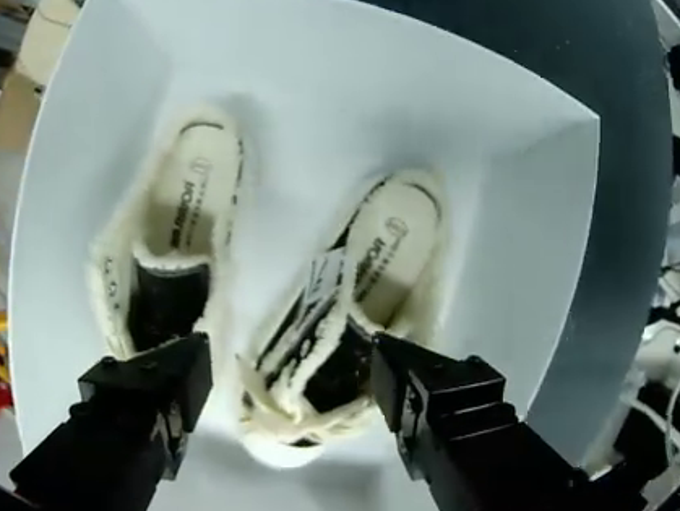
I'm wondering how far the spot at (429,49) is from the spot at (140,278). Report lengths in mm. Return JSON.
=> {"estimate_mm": 216}
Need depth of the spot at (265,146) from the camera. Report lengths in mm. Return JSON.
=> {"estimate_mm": 255}
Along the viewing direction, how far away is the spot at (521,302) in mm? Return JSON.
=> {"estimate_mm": 202}
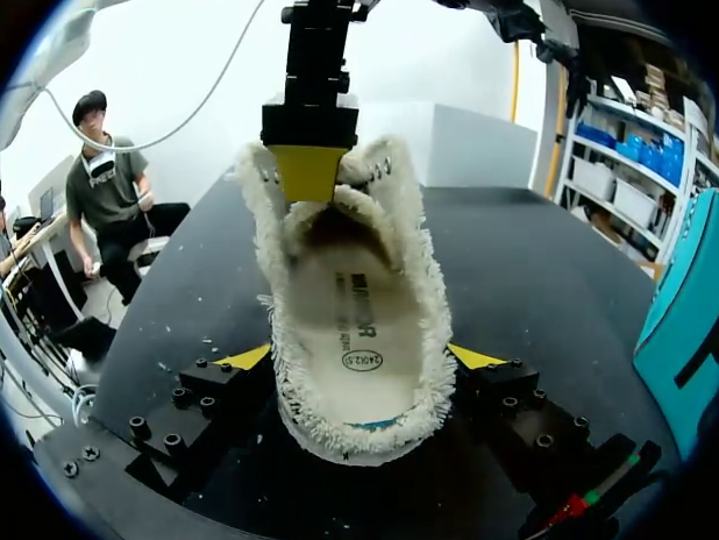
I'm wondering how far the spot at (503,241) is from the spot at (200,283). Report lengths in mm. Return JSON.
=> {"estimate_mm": 302}
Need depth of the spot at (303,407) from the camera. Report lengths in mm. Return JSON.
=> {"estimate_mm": 67}
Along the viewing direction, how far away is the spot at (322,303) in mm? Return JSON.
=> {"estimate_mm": 128}
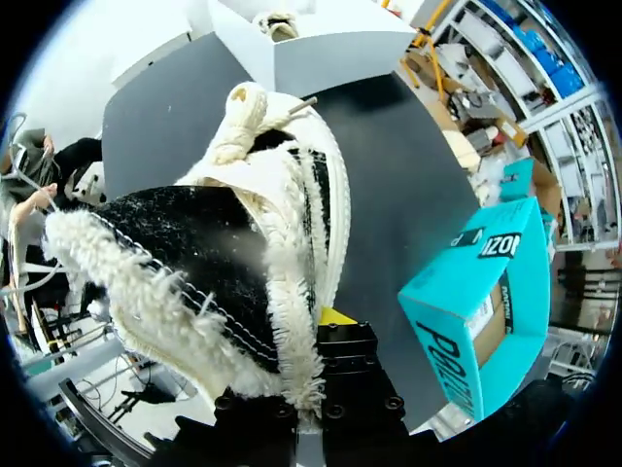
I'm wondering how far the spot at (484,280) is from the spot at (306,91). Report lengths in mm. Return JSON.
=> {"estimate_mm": 392}
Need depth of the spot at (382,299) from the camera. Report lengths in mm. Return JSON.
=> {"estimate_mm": 301}
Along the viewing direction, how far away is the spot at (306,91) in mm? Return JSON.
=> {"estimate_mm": 303}
